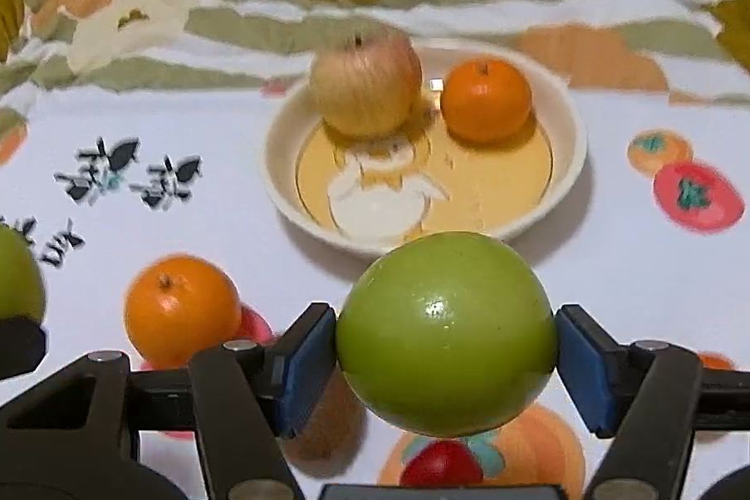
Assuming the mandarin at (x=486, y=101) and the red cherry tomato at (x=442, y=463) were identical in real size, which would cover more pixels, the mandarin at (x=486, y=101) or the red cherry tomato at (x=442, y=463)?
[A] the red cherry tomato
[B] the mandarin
[A] the red cherry tomato

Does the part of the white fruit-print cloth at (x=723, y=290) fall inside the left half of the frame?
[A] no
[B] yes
[A] no

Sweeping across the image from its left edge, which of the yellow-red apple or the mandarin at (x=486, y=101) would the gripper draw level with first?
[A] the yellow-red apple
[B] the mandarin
[A] the yellow-red apple

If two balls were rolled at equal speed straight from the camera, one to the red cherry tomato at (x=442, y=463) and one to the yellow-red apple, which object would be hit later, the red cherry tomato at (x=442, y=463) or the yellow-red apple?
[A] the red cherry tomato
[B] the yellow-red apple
[B] the yellow-red apple

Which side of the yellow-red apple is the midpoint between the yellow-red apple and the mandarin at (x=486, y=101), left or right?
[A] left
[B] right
[B] right

